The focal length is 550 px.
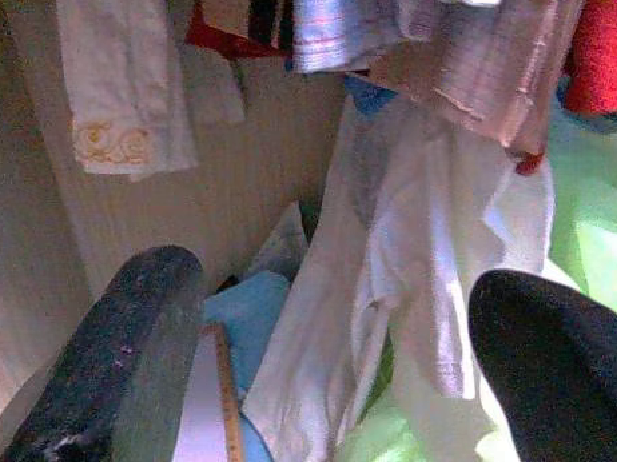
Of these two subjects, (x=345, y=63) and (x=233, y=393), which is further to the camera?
(x=233, y=393)

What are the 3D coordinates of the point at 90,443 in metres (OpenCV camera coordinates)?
(-0.023, 0.022, 0.056)

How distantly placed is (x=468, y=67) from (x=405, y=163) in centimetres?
10.1

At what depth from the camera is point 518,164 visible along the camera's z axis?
21.8 centimetres

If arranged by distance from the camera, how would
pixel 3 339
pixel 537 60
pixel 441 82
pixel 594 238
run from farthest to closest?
pixel 3 339 → pixel 594 238 → pixel 441 82 → pixel 537 60

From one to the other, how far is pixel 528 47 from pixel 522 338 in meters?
0.136

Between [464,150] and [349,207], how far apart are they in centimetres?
24.2

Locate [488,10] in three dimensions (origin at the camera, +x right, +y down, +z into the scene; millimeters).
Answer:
(64, -79, 196)

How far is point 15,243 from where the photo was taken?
1.753 ft

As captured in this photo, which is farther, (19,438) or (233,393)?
(233,393)

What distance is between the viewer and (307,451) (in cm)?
47.1

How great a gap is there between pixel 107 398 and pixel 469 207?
22.2 cm

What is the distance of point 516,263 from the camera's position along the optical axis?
0.834ft

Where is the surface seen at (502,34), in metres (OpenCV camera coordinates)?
(0.069, -0.070, 0.194)

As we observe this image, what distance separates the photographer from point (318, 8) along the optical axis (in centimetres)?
17.2

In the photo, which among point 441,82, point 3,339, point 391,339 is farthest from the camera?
point 3,339

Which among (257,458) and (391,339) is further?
(257,458)

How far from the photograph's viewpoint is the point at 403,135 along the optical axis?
311 millimetres

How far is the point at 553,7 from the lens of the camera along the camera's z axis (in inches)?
6.94

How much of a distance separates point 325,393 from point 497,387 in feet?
1.333

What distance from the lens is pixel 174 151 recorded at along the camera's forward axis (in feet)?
1.498

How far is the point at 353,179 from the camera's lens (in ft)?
1.597

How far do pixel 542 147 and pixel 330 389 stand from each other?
33.2cm
